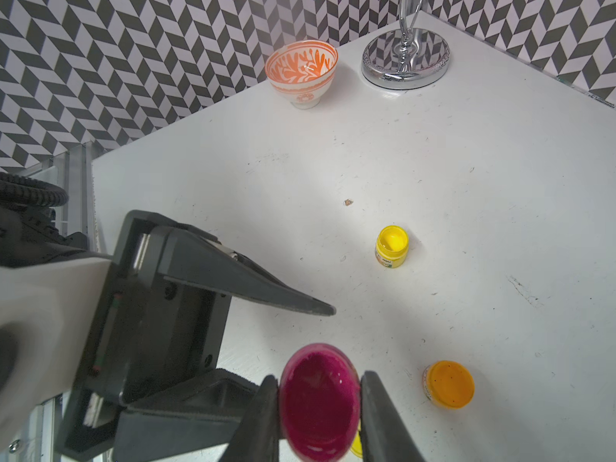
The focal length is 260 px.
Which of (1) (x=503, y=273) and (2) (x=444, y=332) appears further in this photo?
(1) (x=503, y=273)

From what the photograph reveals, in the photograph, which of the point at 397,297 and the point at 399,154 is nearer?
the point at 397,297

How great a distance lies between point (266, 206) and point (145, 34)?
0.324 m

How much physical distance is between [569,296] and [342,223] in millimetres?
239

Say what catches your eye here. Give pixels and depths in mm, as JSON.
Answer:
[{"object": "open magenta paint jar", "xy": [318, 404], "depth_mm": 94}]

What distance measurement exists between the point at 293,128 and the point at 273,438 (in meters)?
0.421

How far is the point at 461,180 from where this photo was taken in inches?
13.53

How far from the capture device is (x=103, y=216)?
0.377 meters

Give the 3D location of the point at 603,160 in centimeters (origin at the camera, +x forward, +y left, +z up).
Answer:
(34.2, -38.6, 8.7)

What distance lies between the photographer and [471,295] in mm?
266

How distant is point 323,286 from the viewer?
0.938 feet

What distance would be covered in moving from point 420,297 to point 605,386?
15.9 centimetres

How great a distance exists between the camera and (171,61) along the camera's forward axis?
0.443 m

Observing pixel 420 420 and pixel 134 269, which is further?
pixel 420 420

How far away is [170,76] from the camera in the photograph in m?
0.455

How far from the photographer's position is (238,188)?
0.377 m

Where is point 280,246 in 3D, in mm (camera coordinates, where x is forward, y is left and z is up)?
(319, 33, -19)

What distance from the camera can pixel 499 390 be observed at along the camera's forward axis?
22.2 cm
